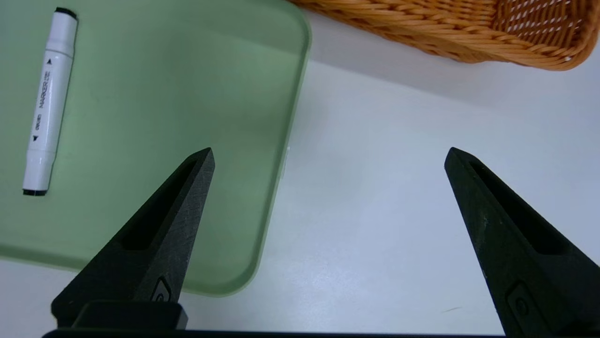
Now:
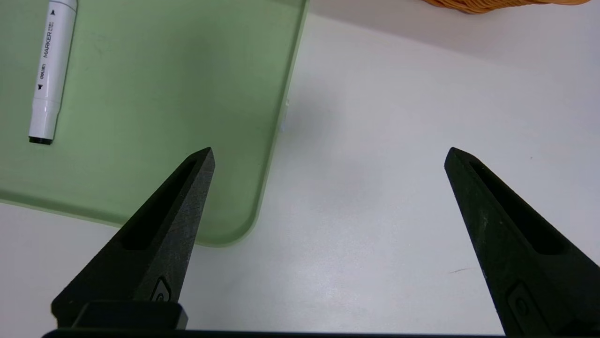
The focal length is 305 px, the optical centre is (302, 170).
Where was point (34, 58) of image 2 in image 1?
[30, 109]
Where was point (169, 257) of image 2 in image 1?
on the gripper
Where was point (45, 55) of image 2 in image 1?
[40, 105]
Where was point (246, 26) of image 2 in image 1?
[246, 74]
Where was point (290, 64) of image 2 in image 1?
[291, 111]
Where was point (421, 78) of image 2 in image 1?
[416, 124]
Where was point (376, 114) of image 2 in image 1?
[373, 160]
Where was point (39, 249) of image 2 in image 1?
[31, 304]
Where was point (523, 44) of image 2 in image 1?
[511, 91]
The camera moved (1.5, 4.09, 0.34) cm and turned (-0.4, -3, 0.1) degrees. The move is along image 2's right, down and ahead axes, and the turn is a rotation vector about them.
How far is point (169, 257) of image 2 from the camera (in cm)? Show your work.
Match in image 1: it moves with the camera, so can't triangulate
Depth ≈ 7.8 cm
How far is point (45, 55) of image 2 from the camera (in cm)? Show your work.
Match in image 1: (40, 105)
Lens distortion: small
Without the rotation = (40, 105) rotated by (0.4, 3, -0.1) degrees = (66, 106)
Disparity in y = 106 − 55 = 51 px
Pixels from centre = 106 − 170 = -64 px
Depth = (focal length × move down − pixels from centre × move ahead) ÷ disparity = (305 × 4.09 − (-64) × 0.34) ÷ 51 = (1247.45 − (-21.76)) ÷ 51 = 1269.21 ÷ 51 = 24.9 cm
